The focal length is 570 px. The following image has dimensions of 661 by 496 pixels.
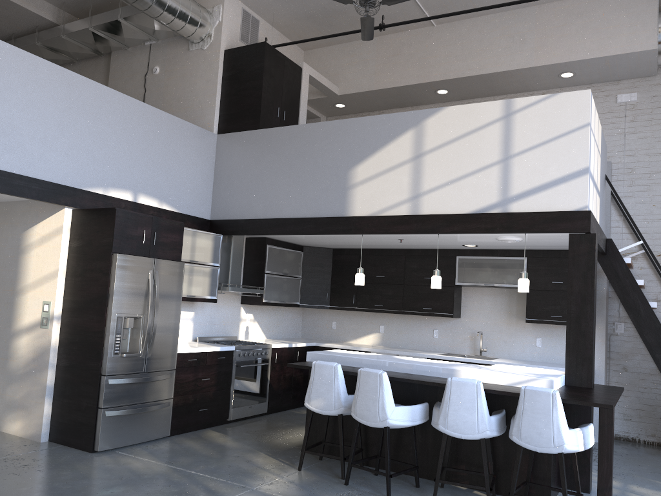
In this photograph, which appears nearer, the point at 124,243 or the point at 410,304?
the point at 124,243

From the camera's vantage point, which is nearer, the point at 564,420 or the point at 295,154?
the point at 564,420

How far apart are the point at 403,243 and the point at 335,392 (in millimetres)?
3001

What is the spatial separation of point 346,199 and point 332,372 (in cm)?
213

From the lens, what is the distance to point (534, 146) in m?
5.31

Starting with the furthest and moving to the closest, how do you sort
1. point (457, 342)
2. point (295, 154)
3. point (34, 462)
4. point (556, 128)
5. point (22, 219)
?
point (457, 342) > point (295, 154) > point (22, 219) > point (556, 128) > point (34, 462)

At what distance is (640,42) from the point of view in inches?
263

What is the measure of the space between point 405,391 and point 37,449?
10.8 ft

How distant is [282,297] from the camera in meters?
7.99

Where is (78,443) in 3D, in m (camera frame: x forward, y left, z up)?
(5.13, 2.26, -1.67)

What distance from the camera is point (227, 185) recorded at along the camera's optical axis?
7.11 m

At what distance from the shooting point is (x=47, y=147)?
5270 mm

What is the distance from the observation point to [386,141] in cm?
608

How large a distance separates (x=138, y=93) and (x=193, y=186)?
2123mm

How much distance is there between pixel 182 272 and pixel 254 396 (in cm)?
197

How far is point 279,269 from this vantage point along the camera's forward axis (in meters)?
7.91

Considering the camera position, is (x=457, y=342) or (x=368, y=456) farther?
(x=457, y=342)

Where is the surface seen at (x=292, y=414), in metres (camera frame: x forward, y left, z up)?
(7.39, 0.50, -2.03)

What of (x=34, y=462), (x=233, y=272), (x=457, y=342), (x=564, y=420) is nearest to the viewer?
(x=564, y=420)

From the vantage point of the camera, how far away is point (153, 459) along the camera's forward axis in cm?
496

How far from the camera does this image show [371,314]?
8506mm

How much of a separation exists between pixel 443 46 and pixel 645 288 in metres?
4.13

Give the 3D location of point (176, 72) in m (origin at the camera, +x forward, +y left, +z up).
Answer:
(7.73, 2.08, 2.49)
